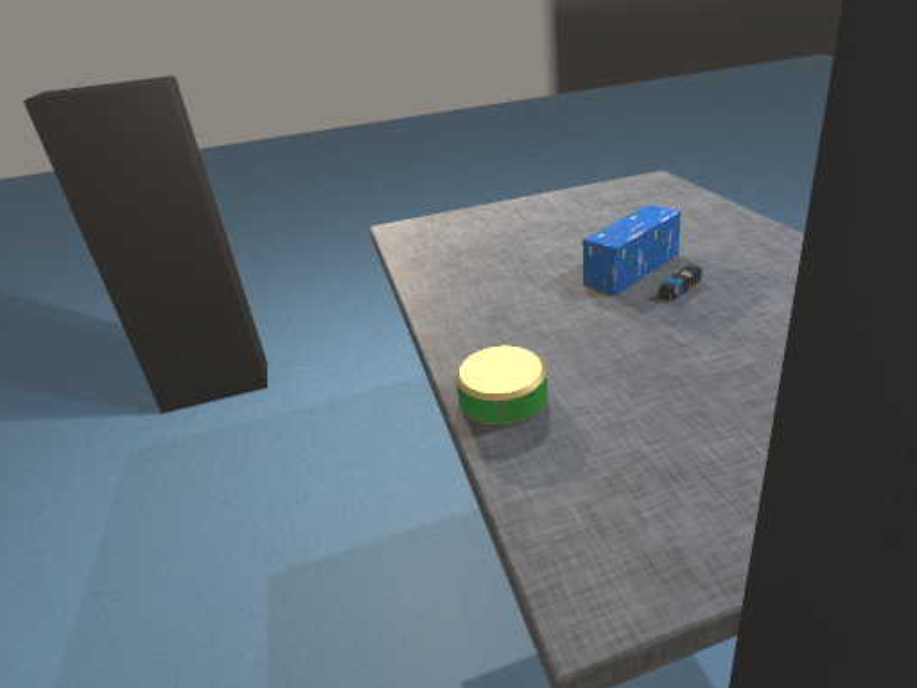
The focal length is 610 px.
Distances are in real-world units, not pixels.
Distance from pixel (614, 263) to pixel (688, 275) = 9.2 cm
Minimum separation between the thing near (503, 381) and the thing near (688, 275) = 21.4 cm
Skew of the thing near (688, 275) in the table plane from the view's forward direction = 52 degrees
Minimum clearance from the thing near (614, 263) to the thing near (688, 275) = 4.3 cm
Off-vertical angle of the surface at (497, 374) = 90 degrees
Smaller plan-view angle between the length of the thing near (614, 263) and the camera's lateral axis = 42 degrees
